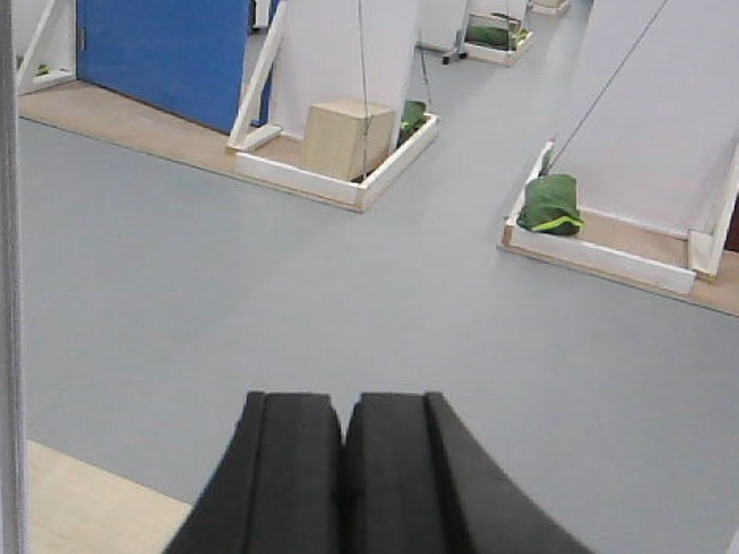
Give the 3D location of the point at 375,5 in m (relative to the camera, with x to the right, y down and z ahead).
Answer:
(0.022, -1.084, 3.081)

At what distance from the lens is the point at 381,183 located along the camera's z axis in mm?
2992

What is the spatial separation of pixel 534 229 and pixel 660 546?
1315 mm

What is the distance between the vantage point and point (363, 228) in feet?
8.93

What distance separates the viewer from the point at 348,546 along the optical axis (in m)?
0.08

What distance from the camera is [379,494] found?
90 millimetres

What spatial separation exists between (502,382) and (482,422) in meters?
0.19

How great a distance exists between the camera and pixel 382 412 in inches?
4.14

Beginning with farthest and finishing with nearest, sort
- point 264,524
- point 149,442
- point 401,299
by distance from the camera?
point 401,299, point 149,442, point 264,524

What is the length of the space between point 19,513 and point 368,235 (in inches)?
79.57

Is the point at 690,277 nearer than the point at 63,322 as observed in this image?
No

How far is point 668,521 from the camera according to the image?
5.563 ft

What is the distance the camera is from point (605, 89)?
9.862ft

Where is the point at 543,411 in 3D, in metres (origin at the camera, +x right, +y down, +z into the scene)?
(0.430, 0.330, 1.968)

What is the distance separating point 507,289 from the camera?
2.49 meters

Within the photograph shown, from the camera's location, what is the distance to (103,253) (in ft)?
7.51

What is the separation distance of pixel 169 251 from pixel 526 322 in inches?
42.87

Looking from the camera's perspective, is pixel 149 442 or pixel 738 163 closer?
pixel 149 442

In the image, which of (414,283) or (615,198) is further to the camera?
(615,198)

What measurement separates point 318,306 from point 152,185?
94.3cm

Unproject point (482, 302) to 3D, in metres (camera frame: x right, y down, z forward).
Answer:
(0.343, 0.076, 2.393)

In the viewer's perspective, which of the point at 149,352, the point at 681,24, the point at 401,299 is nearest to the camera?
the point at 149,352

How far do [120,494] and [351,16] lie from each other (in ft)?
7.39
